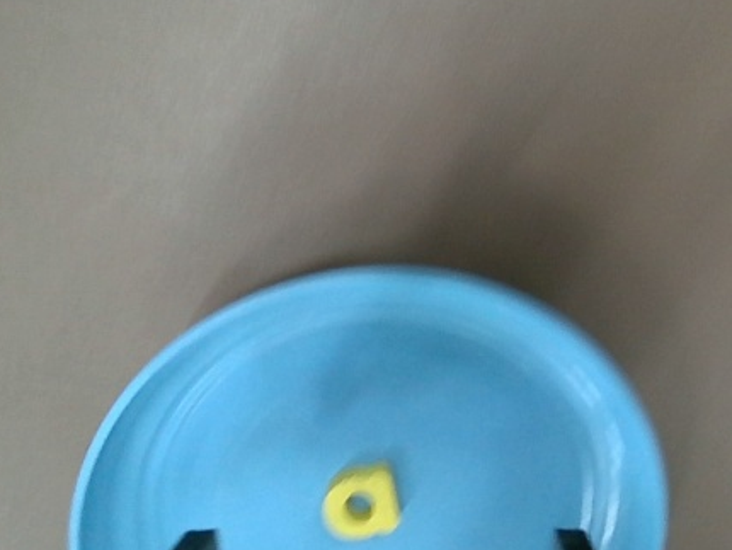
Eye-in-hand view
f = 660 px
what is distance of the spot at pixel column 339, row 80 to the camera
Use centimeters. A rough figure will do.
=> about 21 cm
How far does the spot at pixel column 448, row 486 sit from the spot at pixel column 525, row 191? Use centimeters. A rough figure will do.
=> about 11 cm
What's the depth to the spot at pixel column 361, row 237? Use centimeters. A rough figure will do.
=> about 22 cm
